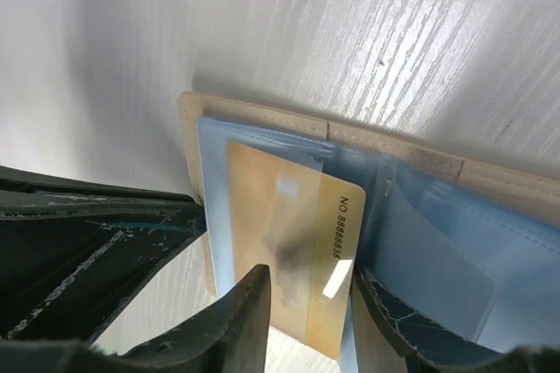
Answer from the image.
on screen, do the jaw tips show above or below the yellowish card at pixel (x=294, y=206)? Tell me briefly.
In the picture, the jaw tips are below the yellowish card at pixel (x=294, y=206).
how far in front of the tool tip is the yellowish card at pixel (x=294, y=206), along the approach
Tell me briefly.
Around 0.5 inches to go.
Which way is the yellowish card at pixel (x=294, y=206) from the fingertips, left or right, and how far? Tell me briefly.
For the yellowish card at pixel (x=294, y=206): 0.2 inches to the left.
